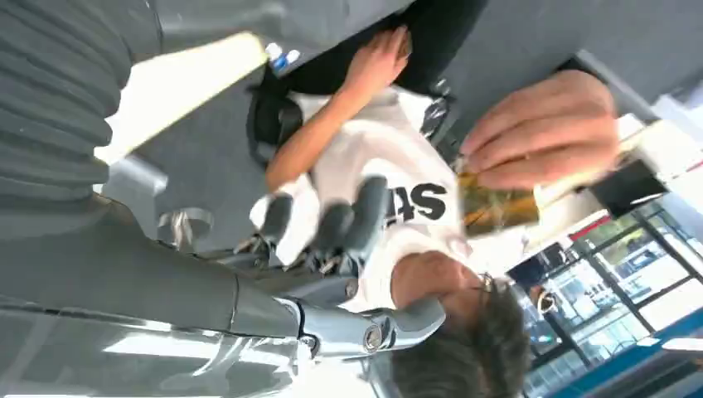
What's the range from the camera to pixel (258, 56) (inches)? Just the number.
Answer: 22.0
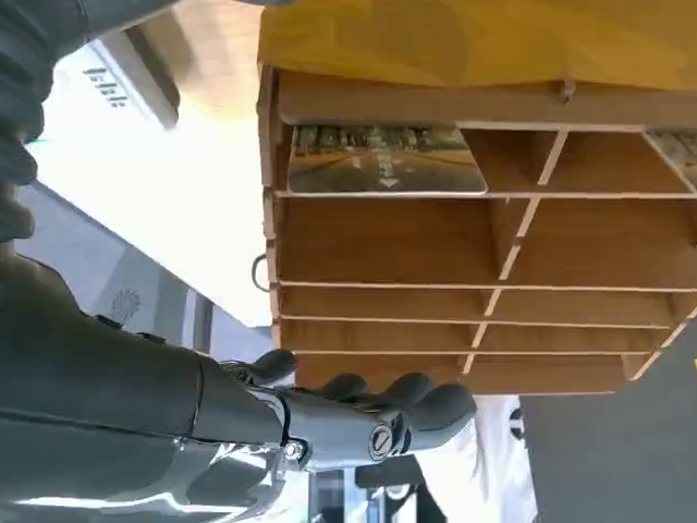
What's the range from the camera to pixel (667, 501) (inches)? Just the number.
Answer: 12.9
